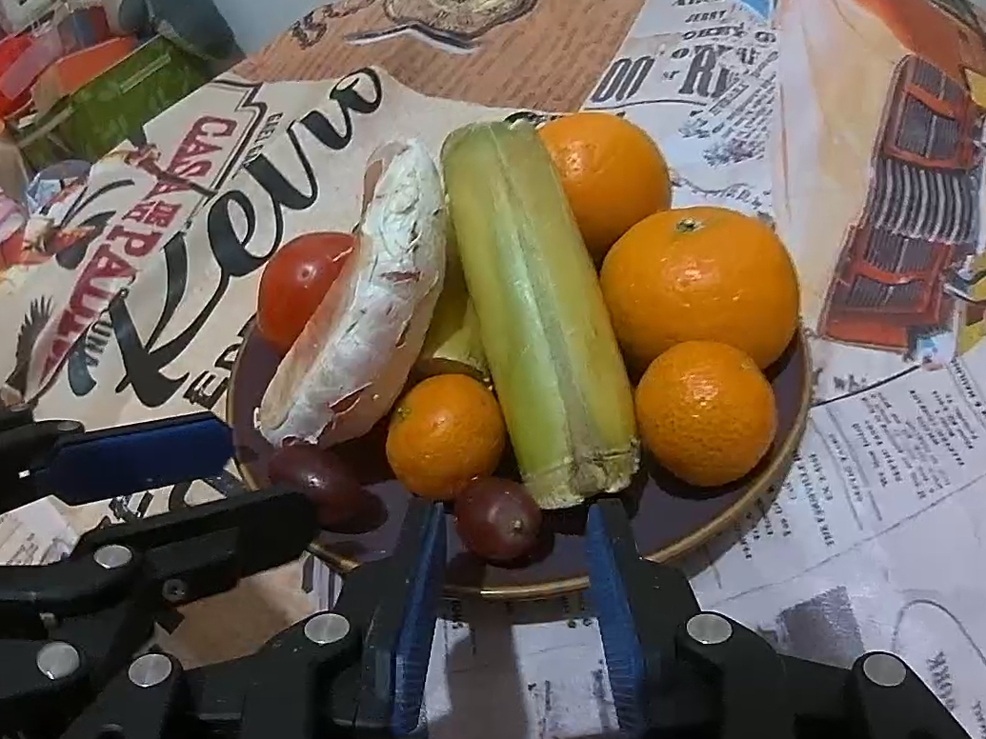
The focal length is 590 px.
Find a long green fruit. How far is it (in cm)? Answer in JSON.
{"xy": [530, 275], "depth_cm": 14.7}
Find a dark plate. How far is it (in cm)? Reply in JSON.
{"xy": [678, 516], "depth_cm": 13.5}
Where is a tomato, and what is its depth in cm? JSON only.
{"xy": [302, 270], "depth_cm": 18.0}
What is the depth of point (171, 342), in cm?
24.6
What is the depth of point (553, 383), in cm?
13.8
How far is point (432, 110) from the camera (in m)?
0.353
